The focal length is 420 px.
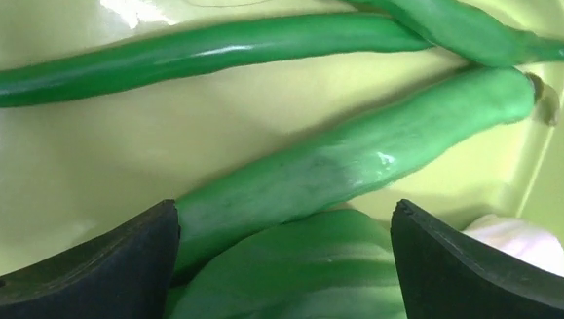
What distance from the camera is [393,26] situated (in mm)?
170

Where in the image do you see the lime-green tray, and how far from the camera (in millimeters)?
(21,0), 124 millimeters

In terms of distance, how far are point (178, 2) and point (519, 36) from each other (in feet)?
0.529

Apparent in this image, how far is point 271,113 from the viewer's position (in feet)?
0.578

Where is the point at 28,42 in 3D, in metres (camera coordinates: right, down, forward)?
(-0.078, -0.036, 0.129)

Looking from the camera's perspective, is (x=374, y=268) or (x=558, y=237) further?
(x=558, y=237)

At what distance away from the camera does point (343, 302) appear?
132 millimetres

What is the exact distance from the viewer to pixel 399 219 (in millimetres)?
134

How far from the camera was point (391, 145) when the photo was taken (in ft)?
0.576

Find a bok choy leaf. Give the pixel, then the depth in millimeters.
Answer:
[304,304], 128 millimeters

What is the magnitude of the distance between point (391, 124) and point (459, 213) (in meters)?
0.110

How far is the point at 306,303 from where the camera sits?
128mm

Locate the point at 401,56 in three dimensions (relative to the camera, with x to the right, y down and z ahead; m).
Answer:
(0.056, -0.048, 0.195)

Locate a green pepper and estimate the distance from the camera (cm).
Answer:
[361,152], 17.1 cm

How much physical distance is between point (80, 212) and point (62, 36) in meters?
0.062

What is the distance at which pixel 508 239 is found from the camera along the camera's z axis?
8.72 inches

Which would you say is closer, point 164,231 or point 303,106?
point 164,231

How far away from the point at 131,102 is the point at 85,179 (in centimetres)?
3.2

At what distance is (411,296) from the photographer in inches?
4.78
